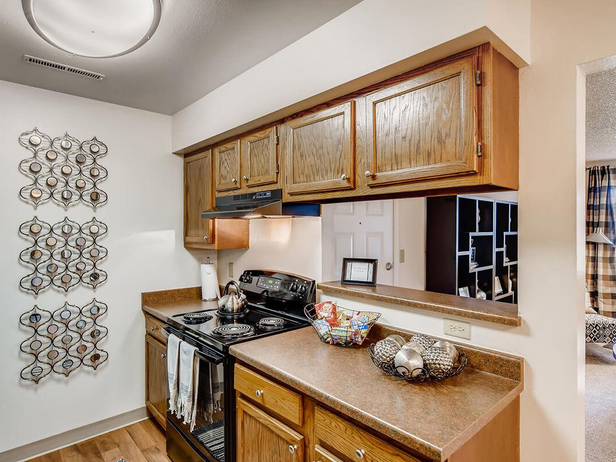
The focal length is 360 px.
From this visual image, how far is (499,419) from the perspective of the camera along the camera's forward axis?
126 cm

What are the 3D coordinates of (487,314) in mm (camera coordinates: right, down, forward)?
(695, 324, 1427)

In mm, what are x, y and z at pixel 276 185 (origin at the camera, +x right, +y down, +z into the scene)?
(-183, -258, 2041)

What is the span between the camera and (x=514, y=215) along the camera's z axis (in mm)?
4633

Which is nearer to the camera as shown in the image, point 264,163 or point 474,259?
point 264,163

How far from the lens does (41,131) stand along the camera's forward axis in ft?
7.67

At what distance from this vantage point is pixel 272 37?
1.75 metres

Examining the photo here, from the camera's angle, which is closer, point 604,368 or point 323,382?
point 323,382

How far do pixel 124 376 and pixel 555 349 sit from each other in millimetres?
2758

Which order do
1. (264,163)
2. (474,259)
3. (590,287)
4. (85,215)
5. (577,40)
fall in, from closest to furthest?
(577,40)
(264,163)
(85,215)
(474,259)
(590,287)

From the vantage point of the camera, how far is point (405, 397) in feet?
4.02

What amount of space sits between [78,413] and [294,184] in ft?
7.44

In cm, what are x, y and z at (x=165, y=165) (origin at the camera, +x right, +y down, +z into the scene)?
(-118, -54, 293)

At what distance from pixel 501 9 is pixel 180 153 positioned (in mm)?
2454

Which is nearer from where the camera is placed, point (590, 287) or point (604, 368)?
point (604, 368)

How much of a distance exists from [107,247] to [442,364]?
238 cm

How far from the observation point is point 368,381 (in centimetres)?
134

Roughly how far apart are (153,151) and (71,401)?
6.34ft

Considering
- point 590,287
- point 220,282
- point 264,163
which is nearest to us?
point 264,163

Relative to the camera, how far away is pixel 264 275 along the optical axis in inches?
100

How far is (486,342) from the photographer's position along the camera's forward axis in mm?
1469

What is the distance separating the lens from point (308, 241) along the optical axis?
2283 mm

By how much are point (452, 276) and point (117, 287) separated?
267 cm
